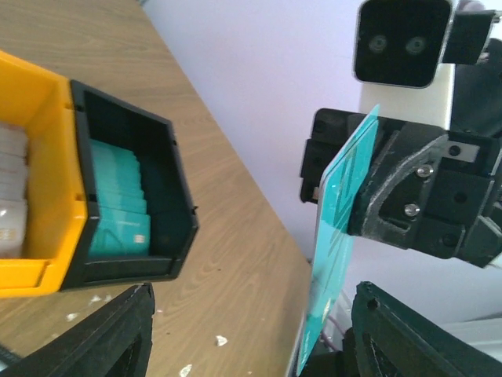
Please estimate the fingertips' distance from the teal card at (343, 176). I need it in centimeters. Digits only.
4.7
